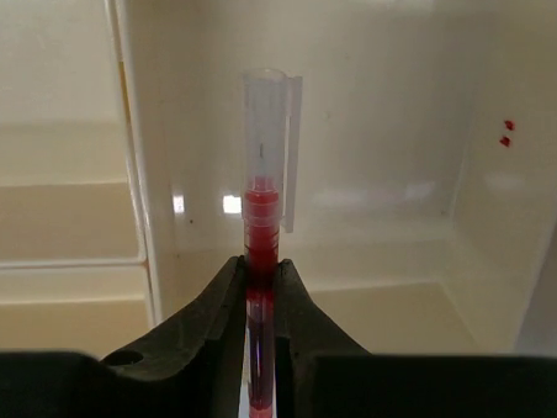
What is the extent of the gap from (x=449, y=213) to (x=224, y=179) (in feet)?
0.421

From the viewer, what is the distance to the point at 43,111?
0.741 feet

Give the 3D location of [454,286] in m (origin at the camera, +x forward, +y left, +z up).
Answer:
(0.281, -0.102, -0.045)

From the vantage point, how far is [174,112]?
231 millimetres

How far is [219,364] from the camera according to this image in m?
0.071

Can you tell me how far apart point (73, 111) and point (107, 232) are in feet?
0.211

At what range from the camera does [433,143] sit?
253 mm

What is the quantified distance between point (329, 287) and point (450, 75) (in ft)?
0.448

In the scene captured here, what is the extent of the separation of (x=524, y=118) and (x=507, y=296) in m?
0.083

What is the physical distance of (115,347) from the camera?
0.818 ft

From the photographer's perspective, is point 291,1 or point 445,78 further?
point 445,78

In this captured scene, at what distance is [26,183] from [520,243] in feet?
0.784

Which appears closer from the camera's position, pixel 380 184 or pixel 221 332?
pixel 221 332

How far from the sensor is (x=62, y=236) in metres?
0.203

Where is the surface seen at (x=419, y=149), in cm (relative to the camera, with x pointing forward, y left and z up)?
(25.4, -7.4, 3.1)

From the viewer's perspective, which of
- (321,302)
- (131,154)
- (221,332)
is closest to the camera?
(221,332)

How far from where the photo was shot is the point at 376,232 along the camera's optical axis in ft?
0.906

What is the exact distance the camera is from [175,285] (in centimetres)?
24.8

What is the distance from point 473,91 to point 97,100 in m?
0.183

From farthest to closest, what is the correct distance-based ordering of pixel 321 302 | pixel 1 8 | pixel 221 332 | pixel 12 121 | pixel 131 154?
pixel 321 302 > pixel 12 121 > pixel 1 8 > pixel 131 154 > pixel 221 332

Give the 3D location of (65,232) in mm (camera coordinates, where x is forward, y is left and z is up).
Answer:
(205, 90, -10)

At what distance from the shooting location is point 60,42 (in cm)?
21.2

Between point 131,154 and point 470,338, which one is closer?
point 131,154
